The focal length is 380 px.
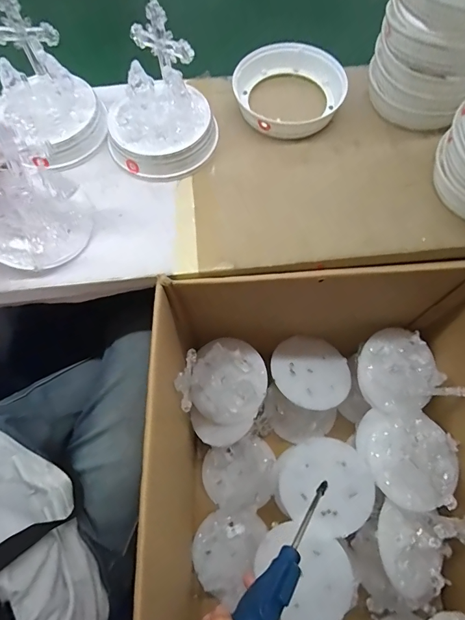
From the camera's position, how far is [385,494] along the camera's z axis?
0.538 m

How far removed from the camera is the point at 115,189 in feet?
1.707

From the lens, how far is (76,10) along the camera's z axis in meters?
0.718

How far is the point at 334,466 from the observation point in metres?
0.556

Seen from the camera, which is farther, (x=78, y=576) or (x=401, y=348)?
(x=401, y=348)

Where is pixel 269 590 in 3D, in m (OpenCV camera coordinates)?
(0.031, 0.235, 0.318)

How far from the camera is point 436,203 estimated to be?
0.493 meters

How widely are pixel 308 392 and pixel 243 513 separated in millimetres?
237

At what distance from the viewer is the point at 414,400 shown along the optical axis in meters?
0.584

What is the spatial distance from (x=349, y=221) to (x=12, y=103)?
0.474 m

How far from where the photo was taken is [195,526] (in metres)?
0.636

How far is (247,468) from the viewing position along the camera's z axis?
66.0cm

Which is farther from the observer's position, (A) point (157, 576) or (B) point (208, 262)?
(A) point (157, 576)

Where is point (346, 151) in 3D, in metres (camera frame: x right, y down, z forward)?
(0.159, -0.221, 0.530)

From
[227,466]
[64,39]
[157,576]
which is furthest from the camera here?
[64,39]

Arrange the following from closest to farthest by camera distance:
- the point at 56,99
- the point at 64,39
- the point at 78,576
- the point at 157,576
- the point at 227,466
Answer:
the point at 78,576 < the point at 56,99 < the point at 157,576 < the point at 227,466 < the point at 64,39

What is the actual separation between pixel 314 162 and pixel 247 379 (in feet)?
1.081

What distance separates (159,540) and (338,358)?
1.315 ft

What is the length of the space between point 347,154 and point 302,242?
0.496ft

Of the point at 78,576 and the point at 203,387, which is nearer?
the point at 78,576

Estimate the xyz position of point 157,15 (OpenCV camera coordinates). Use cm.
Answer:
(-8.3, -32.6, 42.1)

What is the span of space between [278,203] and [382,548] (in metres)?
0.491

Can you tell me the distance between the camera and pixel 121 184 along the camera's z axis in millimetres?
521
